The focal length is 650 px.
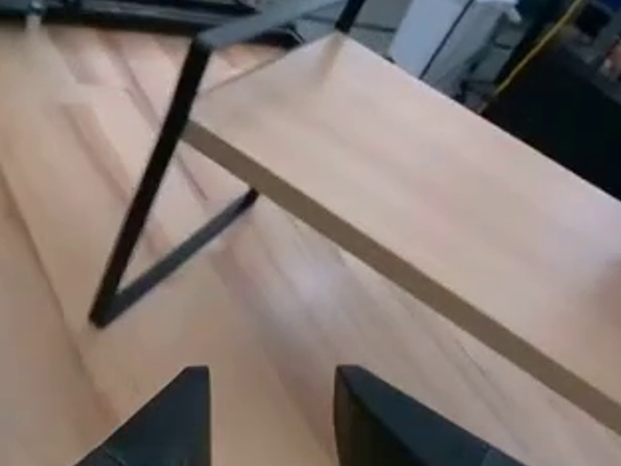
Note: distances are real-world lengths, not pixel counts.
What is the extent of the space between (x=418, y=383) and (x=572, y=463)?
117 mm

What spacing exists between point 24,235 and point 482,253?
0.268 m

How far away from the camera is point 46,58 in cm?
55.2

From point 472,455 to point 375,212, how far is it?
219 millimetres

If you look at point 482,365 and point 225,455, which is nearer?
point 225,455

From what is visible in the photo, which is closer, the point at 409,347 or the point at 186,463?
the point at 186,463

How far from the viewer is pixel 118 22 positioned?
0.644 metres

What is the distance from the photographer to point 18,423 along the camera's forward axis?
29.2 cm

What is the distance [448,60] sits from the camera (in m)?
3.083

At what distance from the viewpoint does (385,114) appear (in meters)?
0.373

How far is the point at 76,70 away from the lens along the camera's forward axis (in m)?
0.558

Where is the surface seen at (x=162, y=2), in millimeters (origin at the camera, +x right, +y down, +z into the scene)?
(-163, -250, 706)

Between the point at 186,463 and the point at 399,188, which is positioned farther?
the point at 399,188

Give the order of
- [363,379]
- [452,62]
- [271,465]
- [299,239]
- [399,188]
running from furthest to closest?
[452,62] > [299,239] > [271,465] > [399,188] > [363,379]

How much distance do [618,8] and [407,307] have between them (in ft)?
9.409

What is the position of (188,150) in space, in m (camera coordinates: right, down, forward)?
(-0.103, -0.068, 0.537)

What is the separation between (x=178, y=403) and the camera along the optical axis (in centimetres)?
8.5

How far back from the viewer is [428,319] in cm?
50.6

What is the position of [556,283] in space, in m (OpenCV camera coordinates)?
(0.111, 0.024, 0.313)

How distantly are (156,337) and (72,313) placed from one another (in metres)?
0.051

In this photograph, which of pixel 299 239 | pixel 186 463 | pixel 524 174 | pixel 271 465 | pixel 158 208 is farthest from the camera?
pixel 299 239

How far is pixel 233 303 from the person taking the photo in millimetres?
423

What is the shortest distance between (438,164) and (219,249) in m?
0.173
